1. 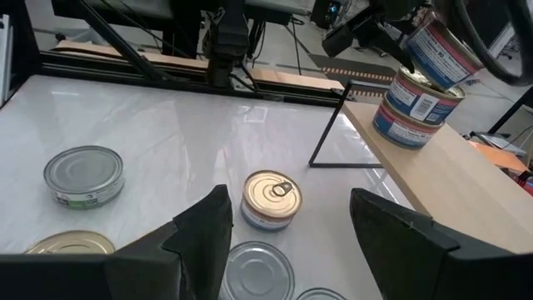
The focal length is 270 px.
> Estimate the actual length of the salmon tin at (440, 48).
Estimated 77 millimetres.
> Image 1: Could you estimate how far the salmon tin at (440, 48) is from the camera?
That's 286 millimetres.
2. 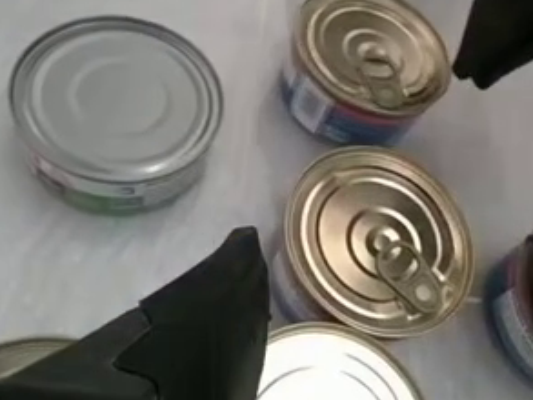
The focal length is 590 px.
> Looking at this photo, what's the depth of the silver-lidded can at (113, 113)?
Somewhere near 246 millimetres.
